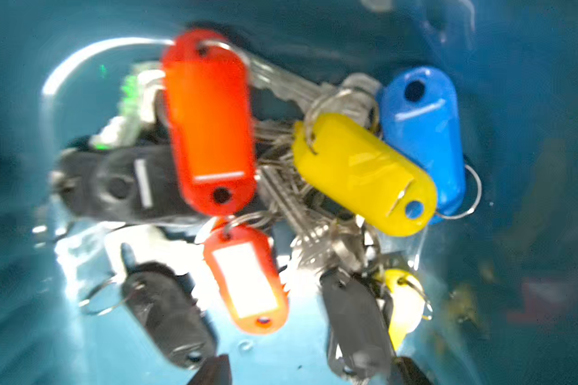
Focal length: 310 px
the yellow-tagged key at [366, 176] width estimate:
22 mm
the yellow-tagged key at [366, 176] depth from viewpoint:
91 mm
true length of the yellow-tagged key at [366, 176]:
49 mm
